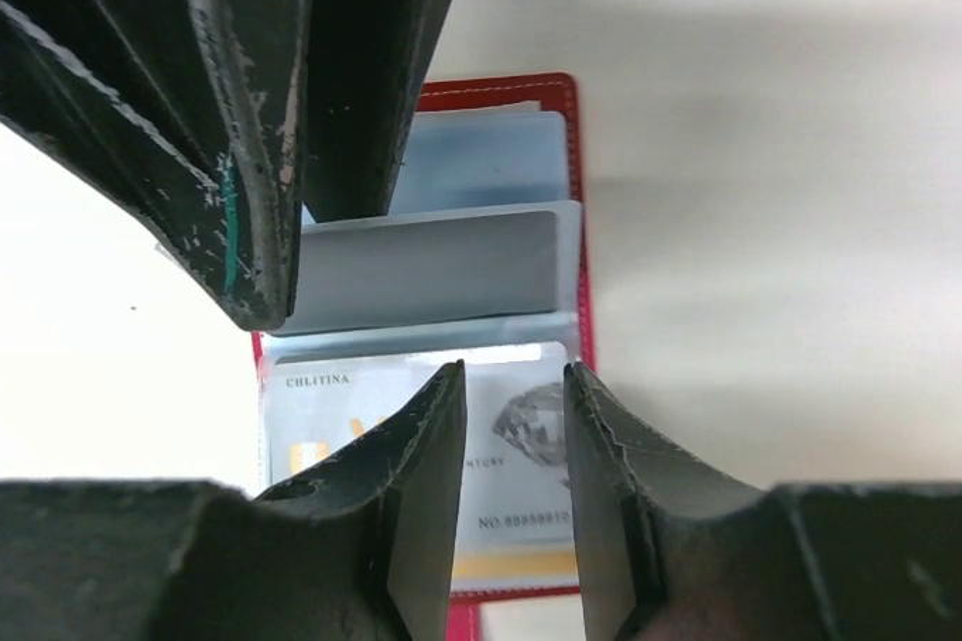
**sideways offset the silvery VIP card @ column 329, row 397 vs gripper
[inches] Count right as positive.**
-2.0

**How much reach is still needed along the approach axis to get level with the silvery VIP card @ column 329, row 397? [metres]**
0.007

